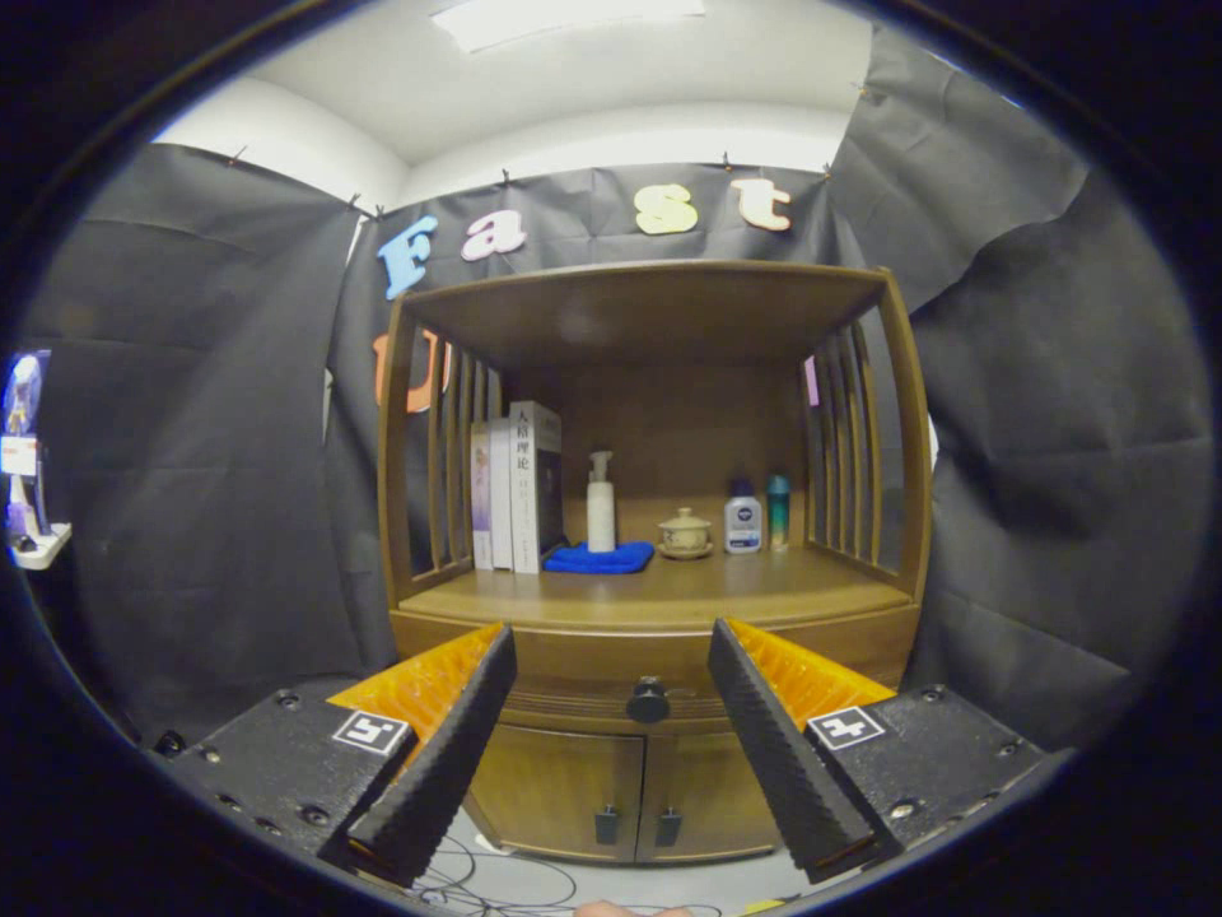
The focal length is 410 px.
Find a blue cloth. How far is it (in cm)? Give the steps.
Pixel: (628, 558)
Edges: (547, 559), (650, 557)
Apparent span = √((650 - 547)² + (559 - 557)²) = 103 px
Physical span ≈ 14.6 cm
Distance = focal length × physical span / apparent span = 410 × 14.6 / 103 = 58.1 cm
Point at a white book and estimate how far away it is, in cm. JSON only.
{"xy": [503, 422], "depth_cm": 55.4}
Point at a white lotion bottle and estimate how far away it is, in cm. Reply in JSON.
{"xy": [598, 492], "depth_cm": 65.4}
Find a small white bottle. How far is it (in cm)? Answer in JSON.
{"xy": [740, 513], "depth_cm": 63.6}
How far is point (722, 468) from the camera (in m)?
0.68
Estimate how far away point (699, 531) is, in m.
0.61
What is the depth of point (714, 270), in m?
0.37
